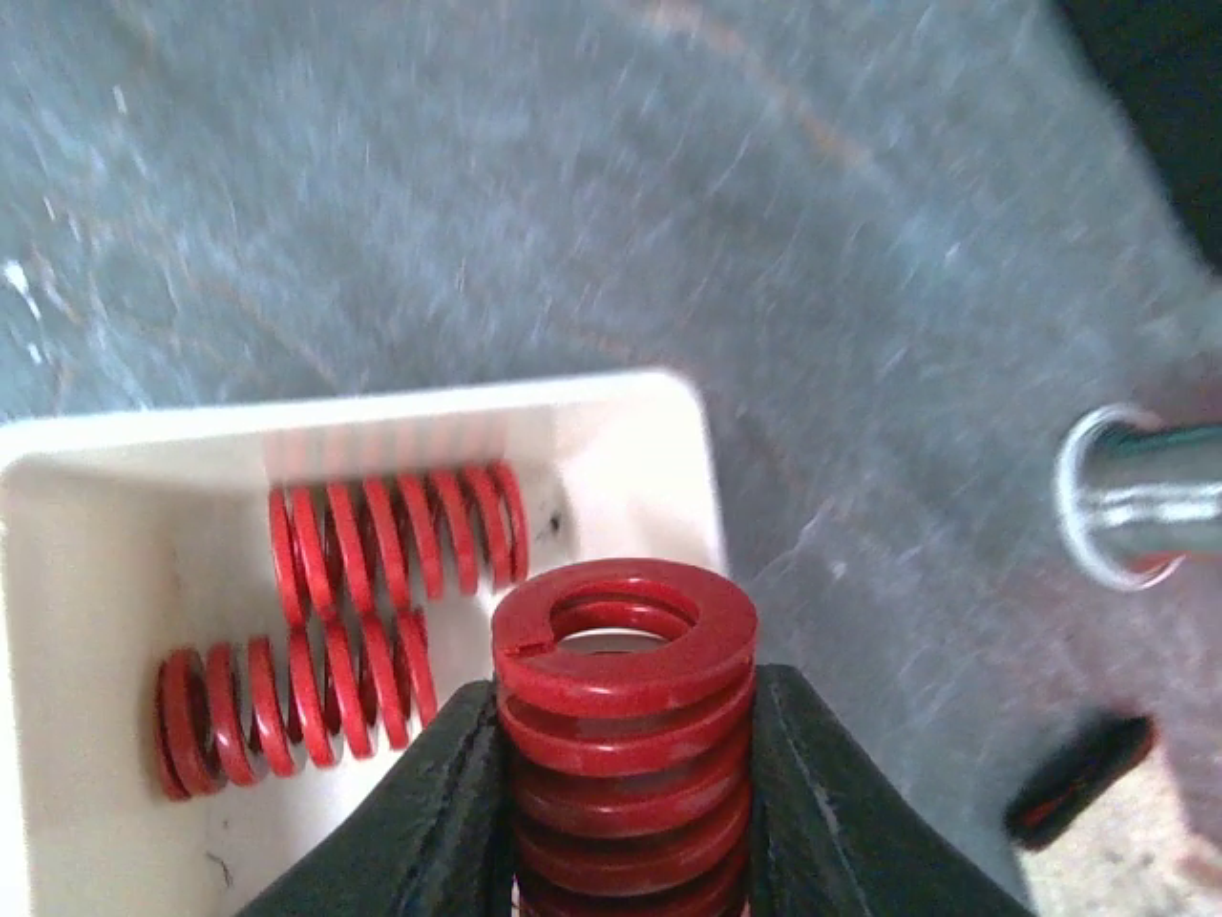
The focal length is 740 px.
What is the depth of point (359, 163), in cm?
18.8
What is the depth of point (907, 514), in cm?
23.1
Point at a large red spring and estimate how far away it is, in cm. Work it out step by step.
Position in the image: (333, 539)
Edges: (273, 559), (524, 519)
Size in pixels = √((524 - 273)² + (559 - 519)²) = 254 px
Physical size ≈ 5.2 cm
Depth = focal length × physical size / size in pixels = 740 × 5.2 / 254 = 15.1 cm
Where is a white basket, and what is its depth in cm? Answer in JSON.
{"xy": [134, 514], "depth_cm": 14.4}
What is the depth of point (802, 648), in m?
0.21
